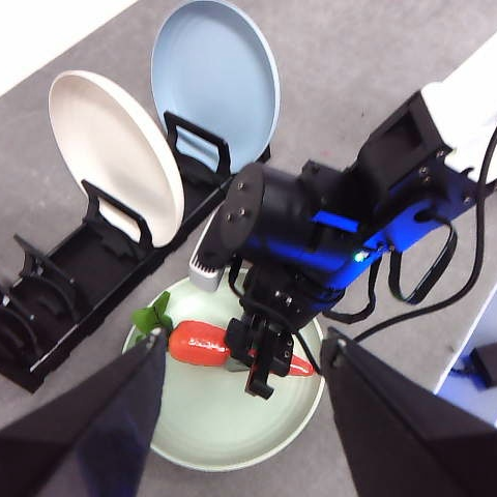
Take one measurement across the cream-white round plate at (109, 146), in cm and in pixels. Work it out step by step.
Real span ≈ 19.3 cm
Edges: (64, 73), (171, 239)
Span in the image = √((171 - 64)² + (239 - 73)²) = 197 px
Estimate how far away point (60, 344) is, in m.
0.491
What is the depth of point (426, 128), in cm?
25.8
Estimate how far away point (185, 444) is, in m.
0.432
